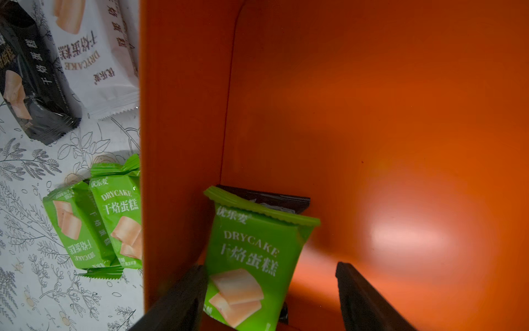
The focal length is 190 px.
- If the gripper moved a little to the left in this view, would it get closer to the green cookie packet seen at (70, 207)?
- Yes
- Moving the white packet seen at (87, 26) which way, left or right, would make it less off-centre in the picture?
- Right
